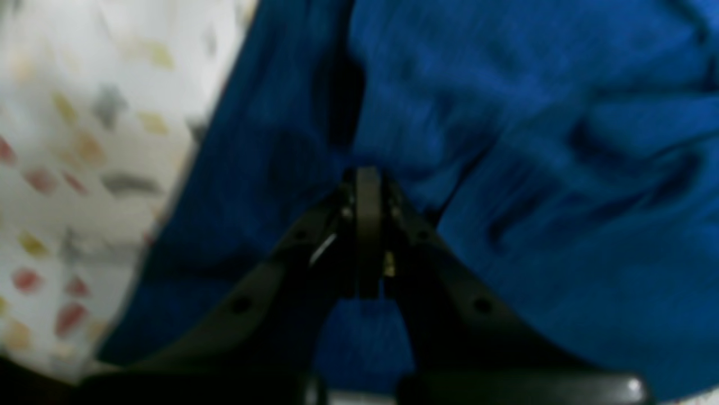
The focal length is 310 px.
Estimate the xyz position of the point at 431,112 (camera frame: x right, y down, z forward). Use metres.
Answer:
(0.030, -0.043, 0.139)

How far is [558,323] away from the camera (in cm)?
15.5

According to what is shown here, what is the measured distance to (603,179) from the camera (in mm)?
152

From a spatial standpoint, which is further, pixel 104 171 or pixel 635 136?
pixel 635 136

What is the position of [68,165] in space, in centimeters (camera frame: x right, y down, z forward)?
(-11.9, -1.6, 12.0)

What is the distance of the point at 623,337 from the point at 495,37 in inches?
6.63

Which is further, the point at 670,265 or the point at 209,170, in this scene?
the point at 670,265

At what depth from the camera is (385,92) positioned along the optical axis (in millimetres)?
135

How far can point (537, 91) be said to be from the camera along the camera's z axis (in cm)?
14.9

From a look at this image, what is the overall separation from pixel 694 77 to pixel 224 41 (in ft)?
0.804

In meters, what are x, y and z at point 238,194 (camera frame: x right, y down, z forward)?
(-0.053, -0.005, 0.127)

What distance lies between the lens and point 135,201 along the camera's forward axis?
126 millimetres

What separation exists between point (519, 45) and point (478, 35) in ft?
0.072

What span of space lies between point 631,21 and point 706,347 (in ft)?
0.586

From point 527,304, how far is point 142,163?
189 mm

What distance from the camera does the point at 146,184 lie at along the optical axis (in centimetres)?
12.6

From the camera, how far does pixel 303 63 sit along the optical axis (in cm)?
13.2

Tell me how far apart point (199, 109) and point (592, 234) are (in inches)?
7.76

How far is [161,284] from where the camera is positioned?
12.5 centimetres

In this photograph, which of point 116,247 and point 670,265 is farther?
point 670,265

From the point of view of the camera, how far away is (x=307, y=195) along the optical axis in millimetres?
131
